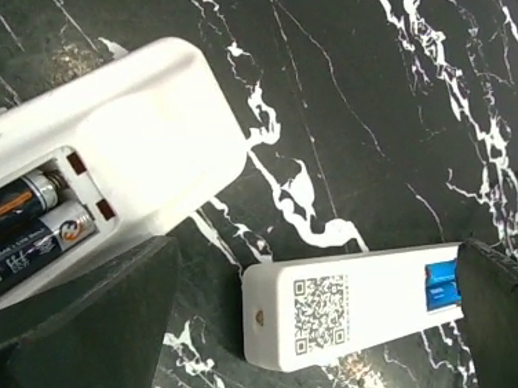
- the white remote at (167, 124) separation from fingertips (inches): 2.1
